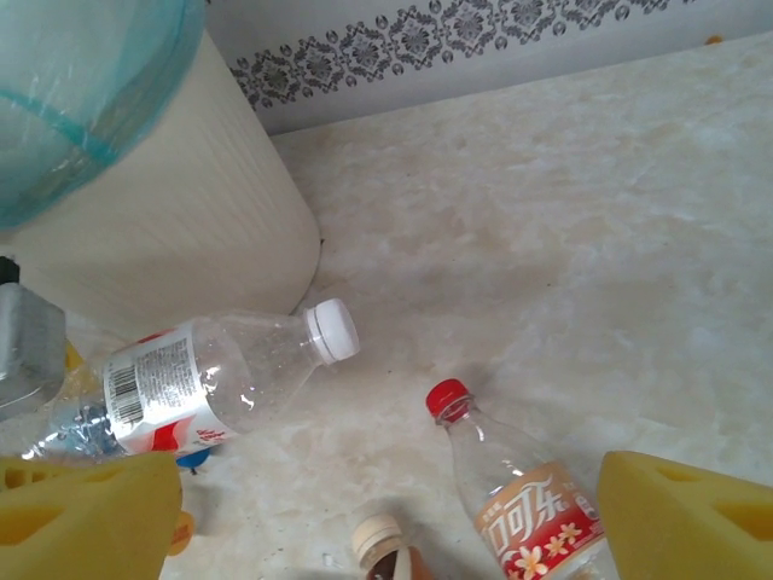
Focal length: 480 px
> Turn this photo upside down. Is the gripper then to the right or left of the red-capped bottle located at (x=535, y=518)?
right
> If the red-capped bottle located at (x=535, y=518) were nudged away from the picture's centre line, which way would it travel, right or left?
right
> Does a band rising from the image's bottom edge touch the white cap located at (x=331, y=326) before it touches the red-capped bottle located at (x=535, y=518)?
no
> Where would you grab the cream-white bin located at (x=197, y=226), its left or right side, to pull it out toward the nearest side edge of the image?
left
